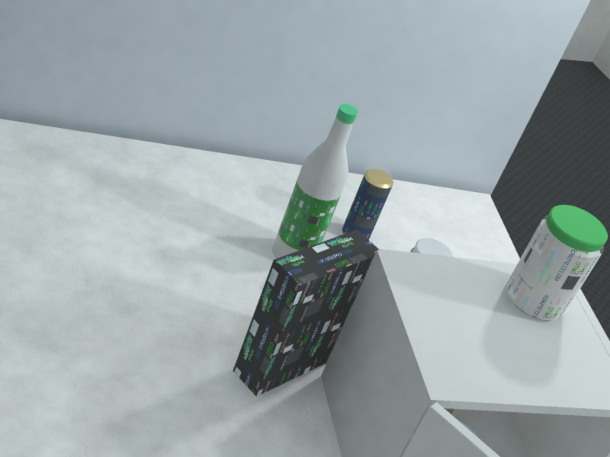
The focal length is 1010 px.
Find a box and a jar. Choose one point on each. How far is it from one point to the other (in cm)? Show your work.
Box: pixel (303, 311), depth ~ 137.7 cm
Jar: pixel (557, 262), depth ~ 130.0 cm
Gap across the image ~ 33.4 cm
Depth gap = 137.7 - 130.0 = 7.7 cm
Straight-line distance = sqrt(gap across the image**2 + depth gap**2) = sqrt(33.4**2 + 7.7**2) = 34.3 cm
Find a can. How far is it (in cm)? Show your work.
Pixel: (368, 202)
Edge pixels: (355, 198), (381, 209)
Apparent size = sqrt((381 - 355)**2 + (209 - 198)**2) = 28 px
Real size ~ 5.1 cm
Depth = focal length * real size / apparent size = 1010 * 5.1 / 28 = 184.0 cm
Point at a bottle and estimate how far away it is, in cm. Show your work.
Pixel: (316, 189)
Edge pixels: (298, 176), (341, 192)
Apparent size = sqrt((341 - 298)**2 + (192 - 176)**2) = 46 px
Real size ~ 7.5 cm
Depth = focal length * real size / apparent size = 1010 * 7.5 / 46 = 164.7 cm
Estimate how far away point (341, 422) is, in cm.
142.7
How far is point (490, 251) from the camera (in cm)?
191.8
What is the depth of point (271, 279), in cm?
136.2
